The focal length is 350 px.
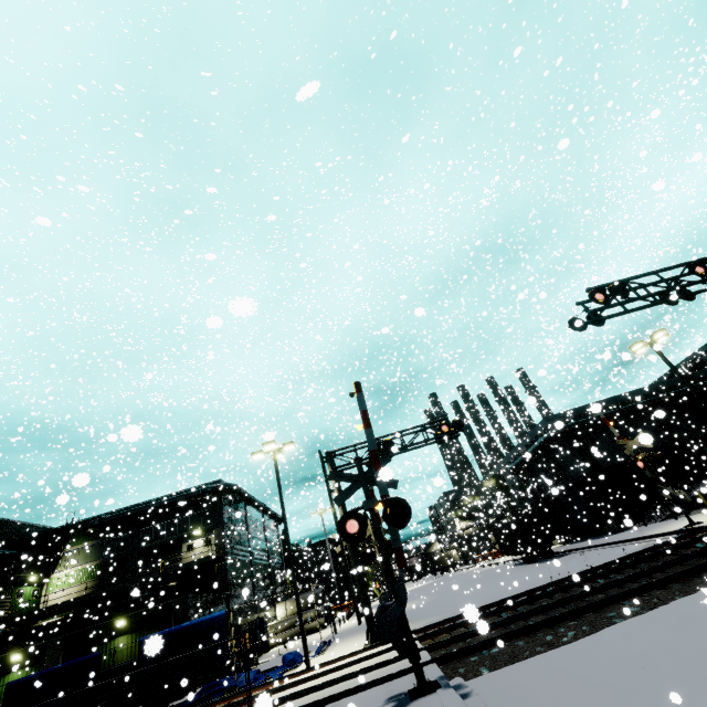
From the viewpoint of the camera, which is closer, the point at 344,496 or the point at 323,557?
the point at 344,496

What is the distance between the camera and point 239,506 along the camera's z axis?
132 ft

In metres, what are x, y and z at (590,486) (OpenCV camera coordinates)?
(21.19, 11.90, 31.61)

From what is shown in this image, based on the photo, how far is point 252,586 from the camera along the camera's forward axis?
3762 centimetres

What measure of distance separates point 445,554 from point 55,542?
6977cm

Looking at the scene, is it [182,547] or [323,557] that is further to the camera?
[323,557]

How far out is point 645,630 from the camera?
7.53 meters

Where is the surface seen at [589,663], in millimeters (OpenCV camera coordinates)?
(4558, 5989, 6832)

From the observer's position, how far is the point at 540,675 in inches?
277

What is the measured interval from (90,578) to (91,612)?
451cm

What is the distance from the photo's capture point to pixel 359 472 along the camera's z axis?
9875 millimetres

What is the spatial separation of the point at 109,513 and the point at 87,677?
2316 cm

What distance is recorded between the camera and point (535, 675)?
280 inches

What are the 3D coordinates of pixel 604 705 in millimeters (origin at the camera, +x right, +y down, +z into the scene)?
(3694, 5171, 5195)

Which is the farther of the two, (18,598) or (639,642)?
(18,598)

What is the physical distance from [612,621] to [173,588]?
108ft

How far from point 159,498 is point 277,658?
19392 mm

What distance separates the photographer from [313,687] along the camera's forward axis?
10578 mm

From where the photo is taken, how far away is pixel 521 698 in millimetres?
6309

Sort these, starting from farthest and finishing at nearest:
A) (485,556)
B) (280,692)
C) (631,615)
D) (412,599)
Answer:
(485,556), (412,599), (280,692), (631,615)

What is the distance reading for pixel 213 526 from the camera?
33656mm

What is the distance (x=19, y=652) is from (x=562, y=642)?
3289cm

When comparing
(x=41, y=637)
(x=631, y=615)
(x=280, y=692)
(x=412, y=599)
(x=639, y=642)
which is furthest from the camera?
(x=412, y=599)
